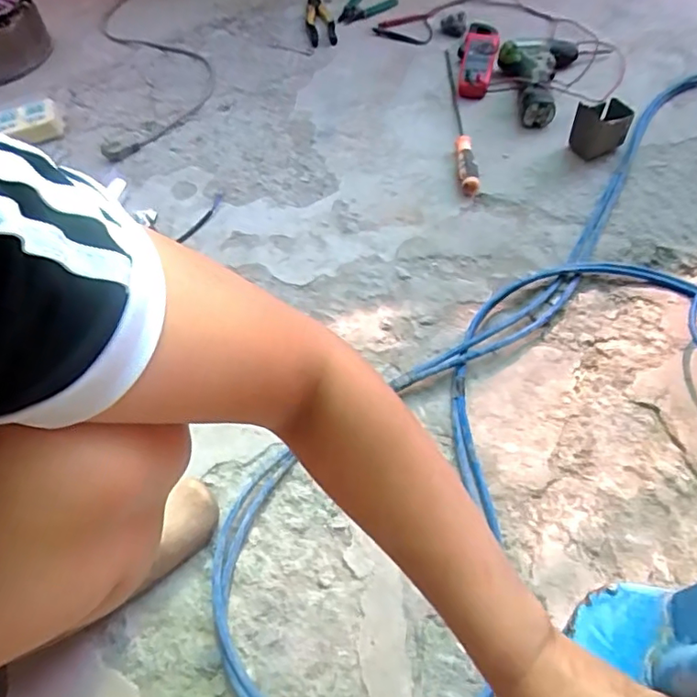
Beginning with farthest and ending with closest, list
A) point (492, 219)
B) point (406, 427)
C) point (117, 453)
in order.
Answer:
1. point (492, 219)
2. point (406, 427)
3. point (117, 453)

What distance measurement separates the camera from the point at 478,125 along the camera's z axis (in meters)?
0.94

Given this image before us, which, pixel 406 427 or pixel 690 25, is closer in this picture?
pixel 406 427

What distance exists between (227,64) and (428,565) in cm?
104.5

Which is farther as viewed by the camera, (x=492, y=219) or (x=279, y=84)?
(x=279, y=84)

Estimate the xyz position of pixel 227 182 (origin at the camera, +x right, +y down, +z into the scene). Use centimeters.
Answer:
(-19.0, -26.2, 87.3)

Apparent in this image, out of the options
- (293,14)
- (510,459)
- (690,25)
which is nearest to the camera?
(510,459)

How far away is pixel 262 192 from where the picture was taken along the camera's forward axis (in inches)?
33.75

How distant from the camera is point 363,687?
0.51 metres

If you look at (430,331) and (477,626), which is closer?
(477,626)

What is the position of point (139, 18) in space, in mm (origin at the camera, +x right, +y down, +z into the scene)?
(-458, -723, 1215)

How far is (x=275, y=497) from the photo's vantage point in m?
0.61

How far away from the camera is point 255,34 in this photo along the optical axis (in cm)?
114.1

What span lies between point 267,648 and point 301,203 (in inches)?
23.41

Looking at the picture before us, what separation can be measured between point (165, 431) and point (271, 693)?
379 millimetres

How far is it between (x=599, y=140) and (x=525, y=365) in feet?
1.37

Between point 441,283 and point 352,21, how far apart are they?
0.71 m

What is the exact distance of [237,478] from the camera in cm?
62.5

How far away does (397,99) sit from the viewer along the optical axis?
97.3 centimetres

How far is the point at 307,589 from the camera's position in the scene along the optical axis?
0.56 m

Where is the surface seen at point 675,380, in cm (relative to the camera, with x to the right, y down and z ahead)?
(38.0, 3.7, 64.3)

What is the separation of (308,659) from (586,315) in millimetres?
512

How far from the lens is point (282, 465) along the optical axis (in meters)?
0.62
